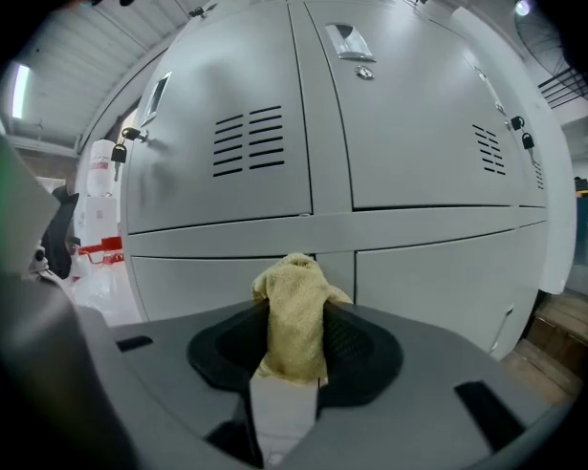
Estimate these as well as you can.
Let me know the depth of the surface at column 272, row 103. Tell me briefly.
Around 106 millimetres.
the depth at the surface at column 393, row 261? Answer in a sentence.
I'd say 107 millimetres.
Give the depth of the surface at column 401, row 235 relative to the camera. Tell me briefly.
104 millimetres from the camera.
Are the camera and the surface at column 407, row 216 more than 200 millimetres apart? Yes or no?
no
